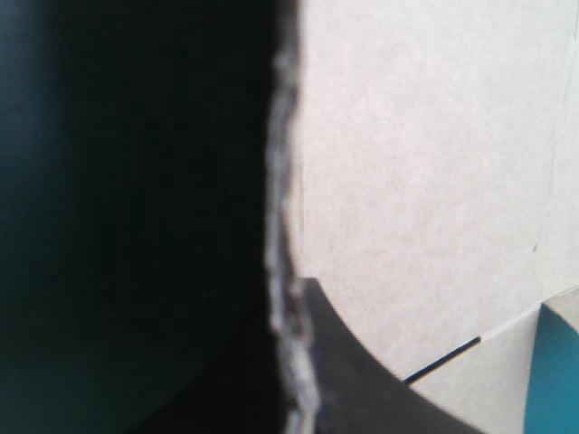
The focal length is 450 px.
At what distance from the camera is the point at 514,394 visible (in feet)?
0.884

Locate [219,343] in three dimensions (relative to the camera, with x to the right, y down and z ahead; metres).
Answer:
(-0.022, 0.049, 0.149)

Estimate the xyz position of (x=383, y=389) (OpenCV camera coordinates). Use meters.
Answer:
(0.015, 0.030, 0.069)

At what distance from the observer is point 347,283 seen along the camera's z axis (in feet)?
0.579

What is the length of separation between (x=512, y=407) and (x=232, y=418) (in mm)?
272

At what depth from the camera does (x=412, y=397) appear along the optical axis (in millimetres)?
67

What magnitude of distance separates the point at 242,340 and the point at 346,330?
0.068 feet

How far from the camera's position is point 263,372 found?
0.075 m

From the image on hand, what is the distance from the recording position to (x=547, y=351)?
0.863 ft

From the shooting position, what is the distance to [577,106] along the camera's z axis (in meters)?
0.239

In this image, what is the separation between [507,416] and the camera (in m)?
0.271

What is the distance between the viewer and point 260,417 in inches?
2.43

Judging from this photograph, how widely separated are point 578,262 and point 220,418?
28.6cm

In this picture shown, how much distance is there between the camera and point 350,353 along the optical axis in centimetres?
8.0

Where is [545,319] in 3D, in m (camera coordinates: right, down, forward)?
(0.152, 0.073, 0.264)
